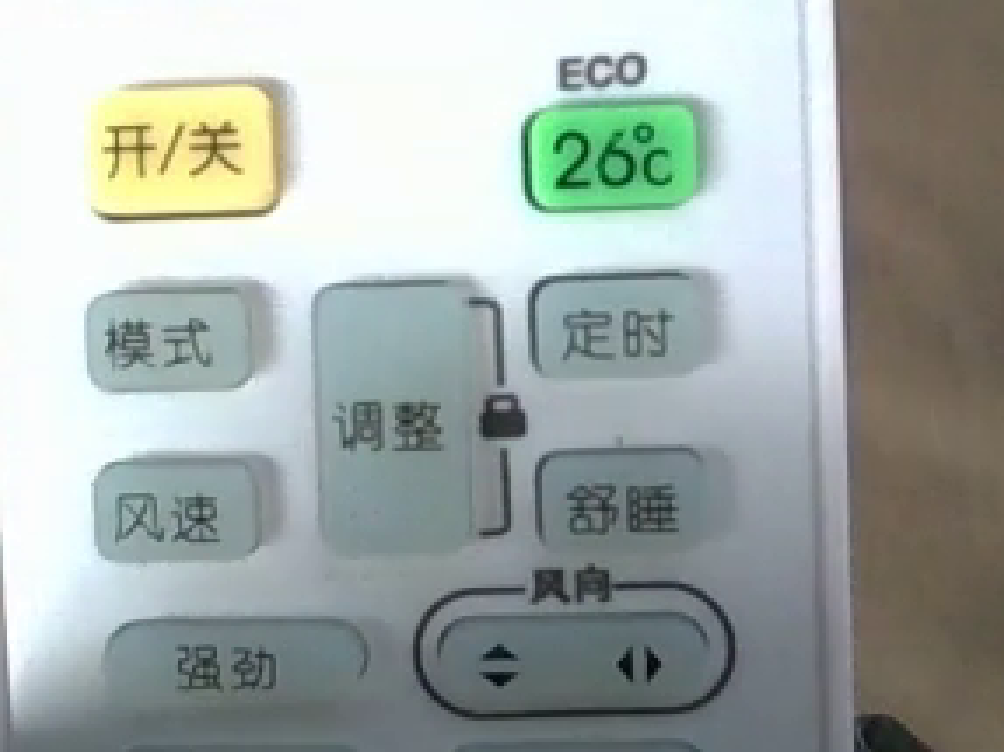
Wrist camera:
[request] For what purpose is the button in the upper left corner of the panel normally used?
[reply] Switching the appliance on or off
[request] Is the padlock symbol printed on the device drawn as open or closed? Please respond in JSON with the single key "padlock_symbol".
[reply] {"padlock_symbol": "closed"}
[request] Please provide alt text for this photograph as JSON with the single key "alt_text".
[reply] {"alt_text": "Close-up of a pale remote control with buttons labelled in Chinese, resting against a brown background."}
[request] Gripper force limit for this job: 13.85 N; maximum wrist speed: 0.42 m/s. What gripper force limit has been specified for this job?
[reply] The gripper force limit specified for this job is 13.85 N.
